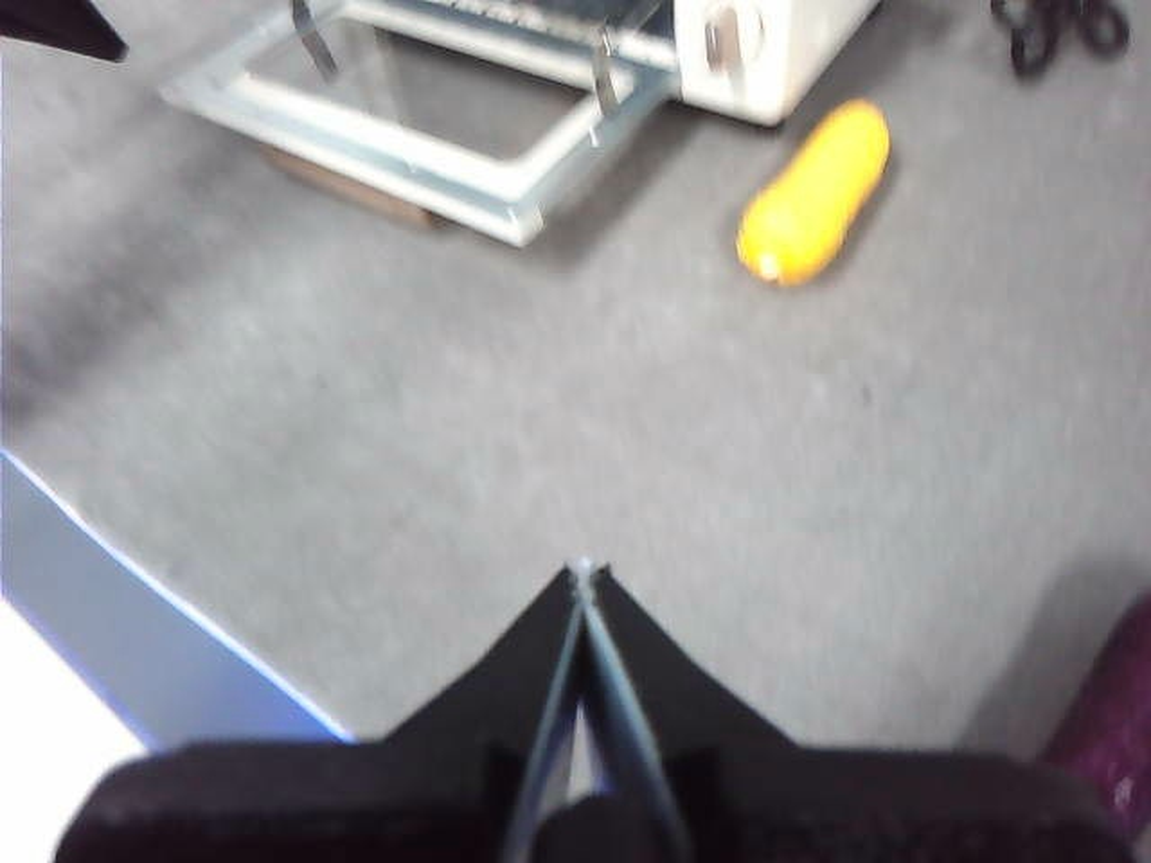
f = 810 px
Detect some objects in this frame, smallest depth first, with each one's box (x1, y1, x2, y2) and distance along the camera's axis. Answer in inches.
- yellow squash: [737, 101, 890, 286]; 15.6 in
- brown wooden block: [261, 144, 439, 228]; 20.2 in
- white toaster oven: [164, 0, 878, 245]; 22.7 in

